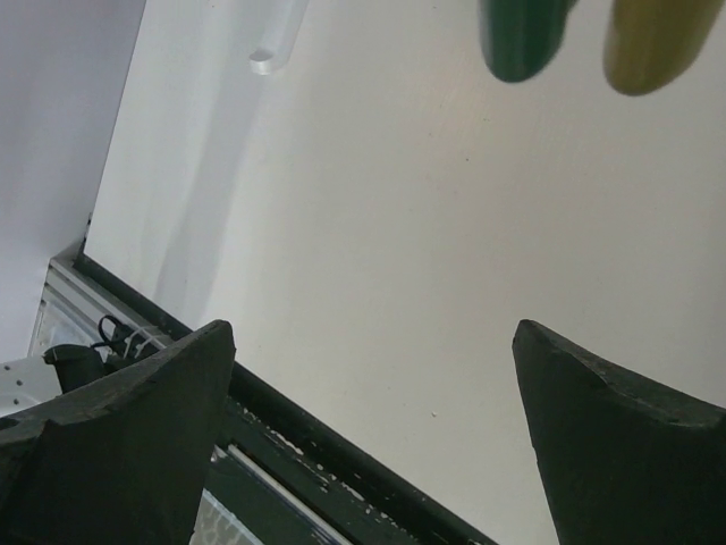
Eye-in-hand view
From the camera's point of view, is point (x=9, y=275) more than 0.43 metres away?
Yes
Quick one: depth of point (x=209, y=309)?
~59.1 centimetres
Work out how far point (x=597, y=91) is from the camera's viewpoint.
~36.3 centimetres
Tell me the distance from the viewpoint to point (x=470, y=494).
~41.0 centimetres
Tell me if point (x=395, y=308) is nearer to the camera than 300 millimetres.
No
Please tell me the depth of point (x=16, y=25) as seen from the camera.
~63.6 centimetres
